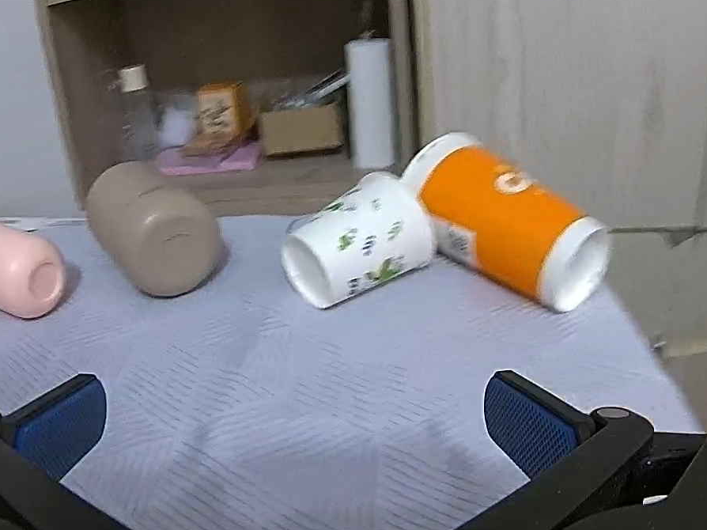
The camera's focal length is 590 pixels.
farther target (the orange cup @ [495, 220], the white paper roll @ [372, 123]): white paper roll
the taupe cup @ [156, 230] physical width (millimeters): 71
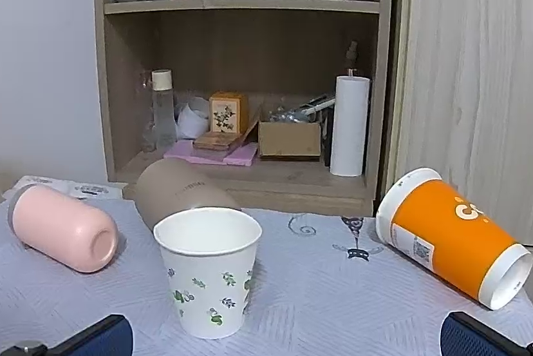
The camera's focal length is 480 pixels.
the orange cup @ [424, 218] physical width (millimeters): 69
